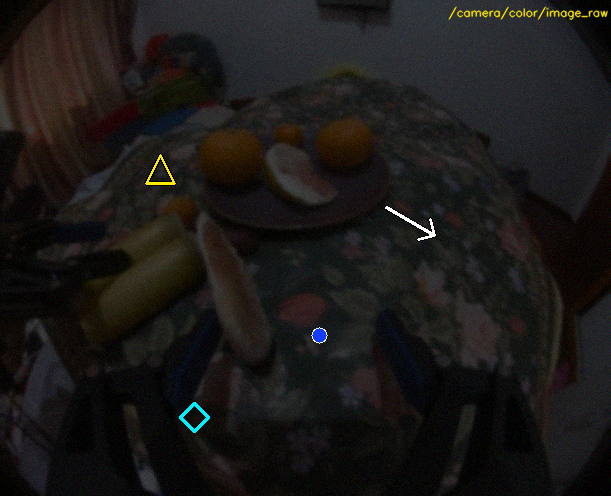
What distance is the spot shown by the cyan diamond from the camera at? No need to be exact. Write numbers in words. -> Ninety-six millimetres
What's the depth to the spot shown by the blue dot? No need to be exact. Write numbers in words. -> One hundred thirty-three millimetres
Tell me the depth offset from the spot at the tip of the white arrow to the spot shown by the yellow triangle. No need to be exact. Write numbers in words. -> Ninety millimetres
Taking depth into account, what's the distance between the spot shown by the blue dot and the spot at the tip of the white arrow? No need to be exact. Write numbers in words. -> One hundred thirty-five millimetres
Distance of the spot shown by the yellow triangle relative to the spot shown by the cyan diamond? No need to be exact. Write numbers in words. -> Three hundred three millimetres
